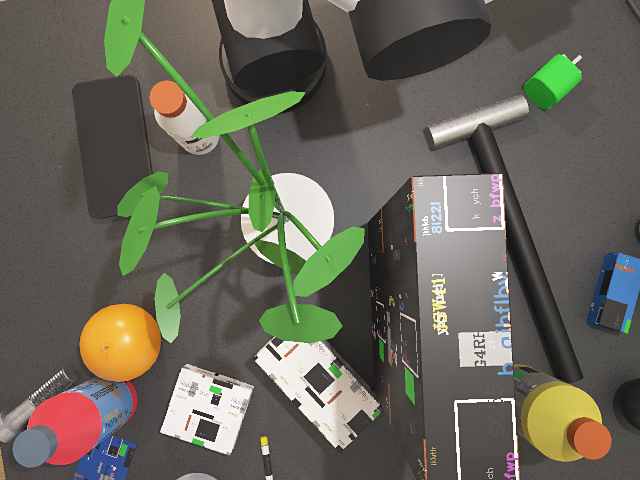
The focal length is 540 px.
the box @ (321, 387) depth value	53.6 centimetres.
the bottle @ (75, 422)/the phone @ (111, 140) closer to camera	The bottle.
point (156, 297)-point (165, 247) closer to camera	Point (156, 297).
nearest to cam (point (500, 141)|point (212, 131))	Point (212, 131).
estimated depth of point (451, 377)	31.1 centimetres.
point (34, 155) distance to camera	61.3 centimetres.
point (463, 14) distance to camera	33.5 centimetres.
